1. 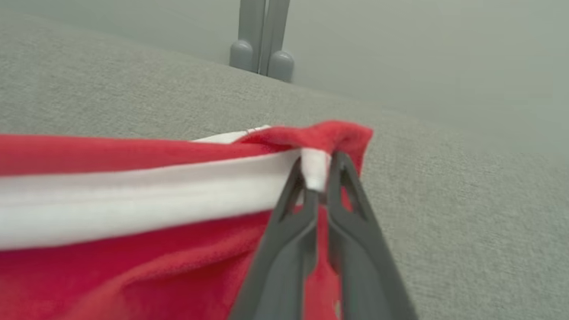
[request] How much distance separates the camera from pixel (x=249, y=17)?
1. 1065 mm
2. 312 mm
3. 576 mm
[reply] 3
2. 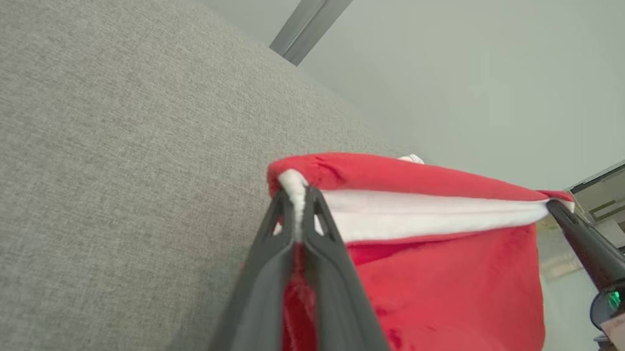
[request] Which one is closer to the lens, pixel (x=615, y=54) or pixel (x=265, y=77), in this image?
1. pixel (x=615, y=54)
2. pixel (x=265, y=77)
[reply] 2
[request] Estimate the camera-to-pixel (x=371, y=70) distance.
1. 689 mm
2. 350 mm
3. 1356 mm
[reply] 1
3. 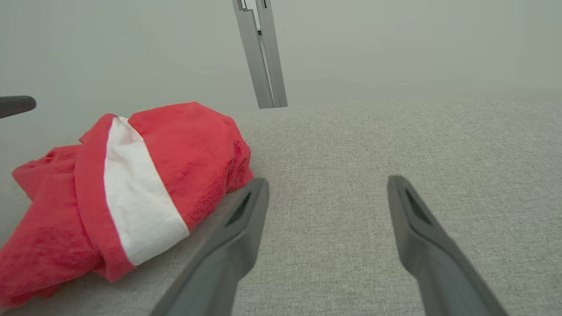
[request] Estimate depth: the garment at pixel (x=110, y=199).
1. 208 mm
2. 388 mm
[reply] 1
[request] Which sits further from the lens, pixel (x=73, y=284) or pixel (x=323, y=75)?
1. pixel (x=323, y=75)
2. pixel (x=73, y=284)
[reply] 1
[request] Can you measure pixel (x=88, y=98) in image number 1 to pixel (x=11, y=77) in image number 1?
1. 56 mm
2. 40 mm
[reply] 1
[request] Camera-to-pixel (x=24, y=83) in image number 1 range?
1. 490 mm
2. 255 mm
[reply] 2
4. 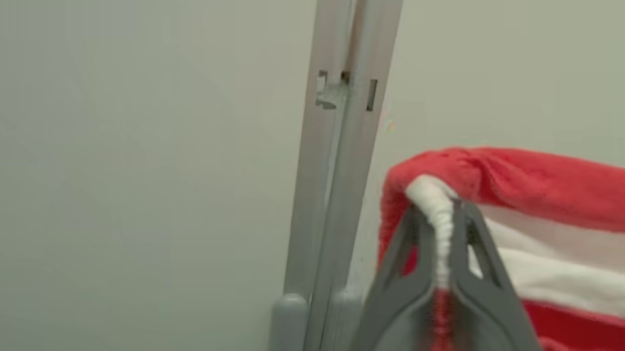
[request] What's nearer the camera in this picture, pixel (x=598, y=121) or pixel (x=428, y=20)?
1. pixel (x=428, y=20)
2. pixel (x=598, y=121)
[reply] 1
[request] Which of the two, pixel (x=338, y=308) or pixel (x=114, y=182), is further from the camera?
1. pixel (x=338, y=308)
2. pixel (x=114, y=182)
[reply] 1
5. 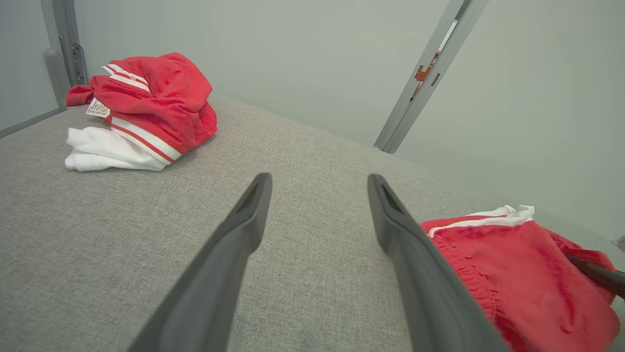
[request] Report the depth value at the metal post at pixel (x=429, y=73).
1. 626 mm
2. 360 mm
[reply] 1
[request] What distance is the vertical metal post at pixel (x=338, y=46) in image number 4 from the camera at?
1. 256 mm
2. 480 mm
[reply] 2
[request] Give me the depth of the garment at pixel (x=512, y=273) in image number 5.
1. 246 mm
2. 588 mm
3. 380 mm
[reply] 1
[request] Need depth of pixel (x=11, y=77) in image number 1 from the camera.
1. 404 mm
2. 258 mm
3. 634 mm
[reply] 2
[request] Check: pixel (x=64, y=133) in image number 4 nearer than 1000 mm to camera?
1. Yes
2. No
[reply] 1
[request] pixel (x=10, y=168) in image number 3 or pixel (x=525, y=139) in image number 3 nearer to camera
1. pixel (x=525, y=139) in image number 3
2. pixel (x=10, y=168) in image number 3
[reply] 1
